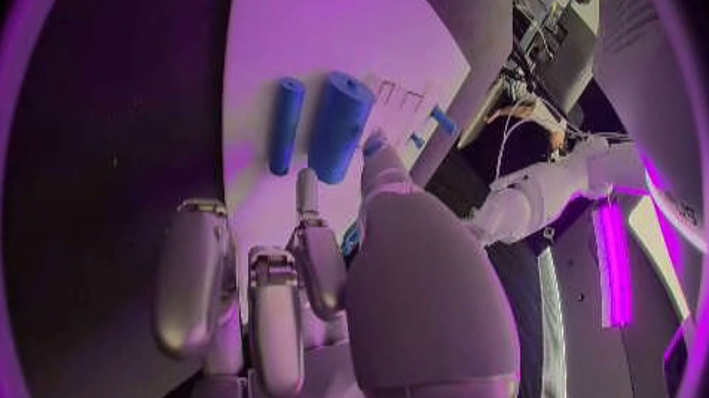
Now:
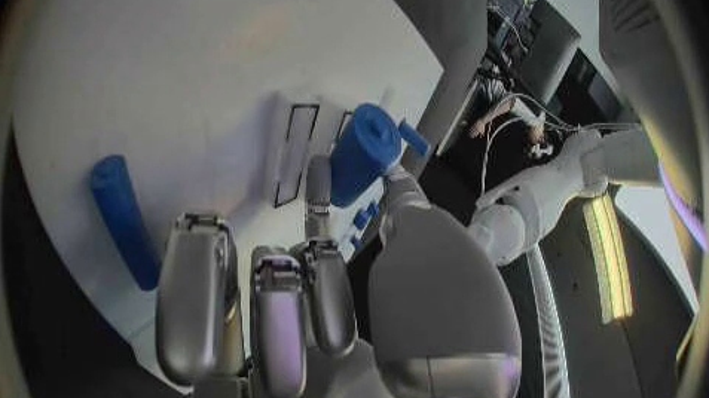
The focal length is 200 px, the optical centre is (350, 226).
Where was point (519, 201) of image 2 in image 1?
[527, 188]
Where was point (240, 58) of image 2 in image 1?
[358, 46]
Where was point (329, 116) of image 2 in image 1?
[397, 92]
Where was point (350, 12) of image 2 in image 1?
[414, 27]
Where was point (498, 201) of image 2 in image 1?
[510, 186]
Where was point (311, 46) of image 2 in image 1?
[391, 46]
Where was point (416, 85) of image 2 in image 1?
[448, 78]
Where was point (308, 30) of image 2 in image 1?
[392, 36]
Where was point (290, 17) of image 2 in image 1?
[385, 27]
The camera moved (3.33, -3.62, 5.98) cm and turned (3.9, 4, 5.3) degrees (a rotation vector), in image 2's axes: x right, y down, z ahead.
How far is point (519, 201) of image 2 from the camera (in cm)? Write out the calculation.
In image 1: (527, 188)
Lens distortion: too large to triangulate
Depth: about 27.6 cm
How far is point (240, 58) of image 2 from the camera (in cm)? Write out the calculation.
In image 1: (358, 46)
Lens distortion: too large to triangulate
Depth: about 6.4 cm
